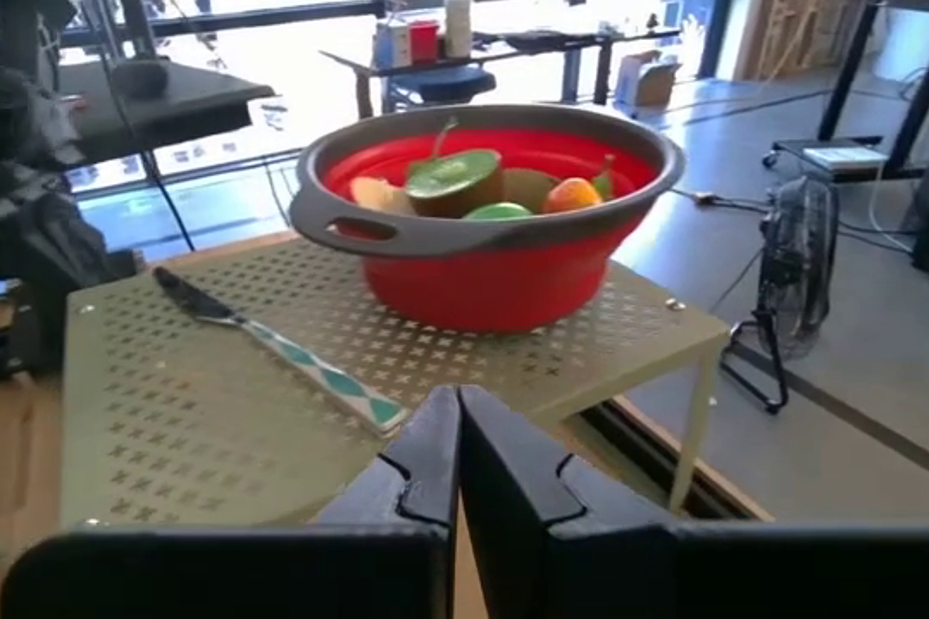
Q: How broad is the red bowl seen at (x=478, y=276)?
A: about 15.1 centimetres
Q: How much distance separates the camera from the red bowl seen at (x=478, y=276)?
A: about 24.9 centimetres
